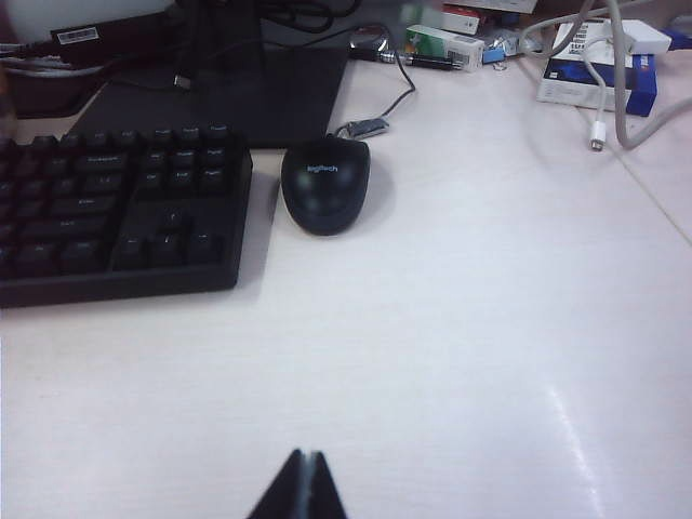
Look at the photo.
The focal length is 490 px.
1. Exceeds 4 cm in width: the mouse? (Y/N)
Y
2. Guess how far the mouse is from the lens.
31.3 cm
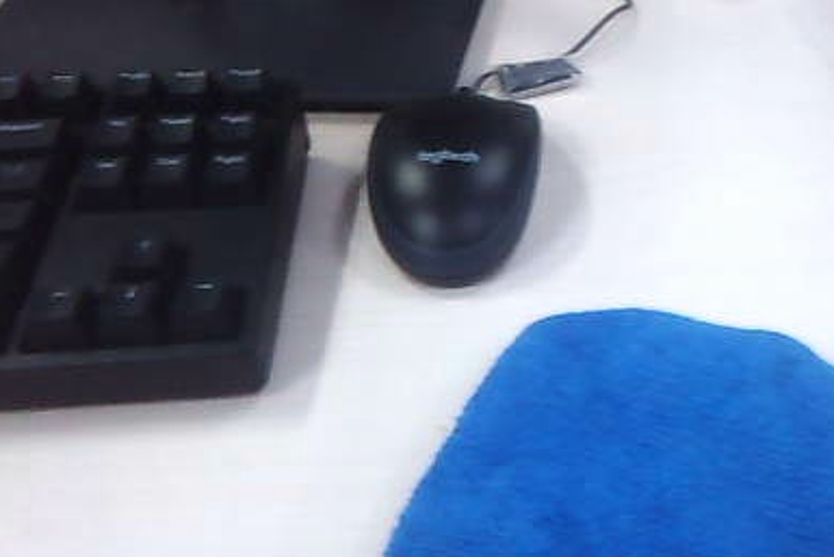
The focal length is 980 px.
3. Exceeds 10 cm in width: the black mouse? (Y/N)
N
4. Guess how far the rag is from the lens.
22.0 cm
